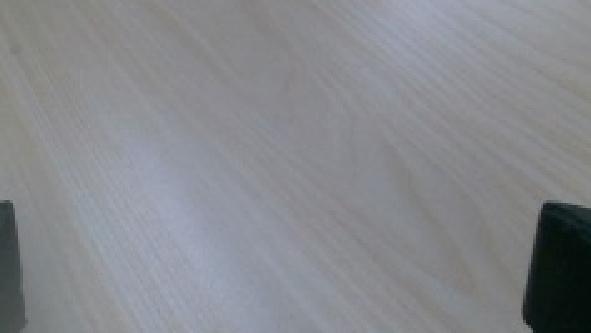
Compute the norm of the vector from point x=519, y=133 to point x=386, y=136.
(a) 0.03m
(b) 0.09m
(c) 0.05m
(d) 0.16m
Answer: c
Point x=58, y=101 vs point x=469, y=33, which is nearer the lens?
(a) point x=58, y=101
(b) point x=469, y=33
Answer: a
What's the camera depth reading for point x=444, y=234?
(a) 1.27m
(b) 0.69m
(c) 0.20m
(d) 0.37m
Answer: c
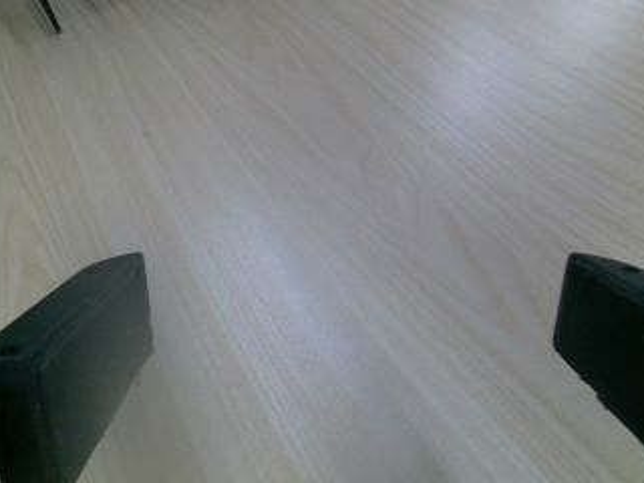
Compute the norm of the vector from point x=214, y=194 to point x=87, y=393.
(a) 0.36m
(b) 0.17m
Answer: b
Point x=514, y=69 vs point x=87, y=393, which is nearer the lens?
(a) point x=87, y=393
(b) point x=514, y=69
Answer: a
What's the camera depth reading for point x=395, y=339?
(a) 0.26m
(b) 0.18m
Answer: b
